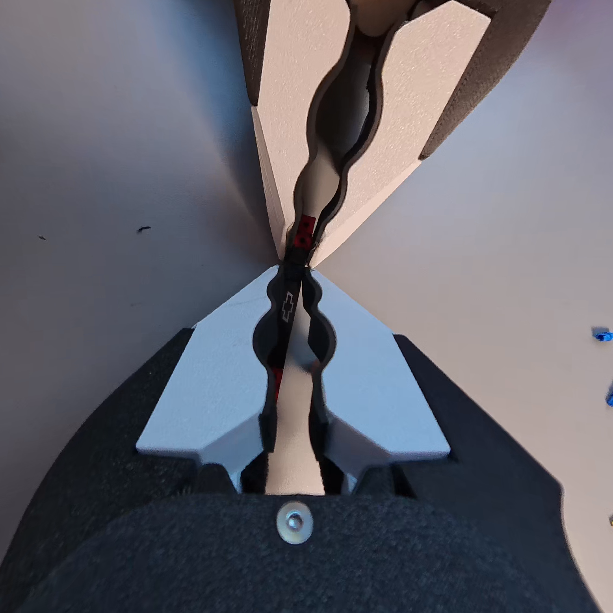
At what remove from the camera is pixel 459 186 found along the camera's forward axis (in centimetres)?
18.9

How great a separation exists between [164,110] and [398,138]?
107 mm

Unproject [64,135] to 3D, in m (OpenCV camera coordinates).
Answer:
(-0.103, -0.072, 0.129)

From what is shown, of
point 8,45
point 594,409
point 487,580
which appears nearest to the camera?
point 487,580

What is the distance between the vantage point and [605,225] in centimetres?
22.4

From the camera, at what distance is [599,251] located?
221mm

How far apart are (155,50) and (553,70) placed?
251 millimetres

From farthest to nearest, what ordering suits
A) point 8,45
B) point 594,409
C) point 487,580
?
point 594,409 > point 8,45 > point 487,580

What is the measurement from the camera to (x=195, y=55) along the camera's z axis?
5.75 inches

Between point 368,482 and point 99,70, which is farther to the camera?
point 99,70

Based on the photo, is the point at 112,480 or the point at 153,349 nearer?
the point at 112,480

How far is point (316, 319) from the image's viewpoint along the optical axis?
0.10 meters

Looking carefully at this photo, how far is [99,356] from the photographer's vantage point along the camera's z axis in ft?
0.43

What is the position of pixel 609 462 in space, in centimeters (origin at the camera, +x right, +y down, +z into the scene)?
(19.5, 10.0, 21.5)

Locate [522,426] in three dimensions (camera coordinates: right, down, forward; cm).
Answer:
(12.7, 7.1, 19.5)

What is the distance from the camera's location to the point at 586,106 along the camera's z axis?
8.82 inches

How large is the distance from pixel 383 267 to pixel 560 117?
17.3 centimetres

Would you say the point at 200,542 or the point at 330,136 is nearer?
the point at 200,542

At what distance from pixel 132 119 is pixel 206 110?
0.03 m

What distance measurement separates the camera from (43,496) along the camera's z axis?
0.06 m

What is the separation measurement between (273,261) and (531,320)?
0.17 meters

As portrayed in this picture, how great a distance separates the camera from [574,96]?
0.725ft

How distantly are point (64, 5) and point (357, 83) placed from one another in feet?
0.45
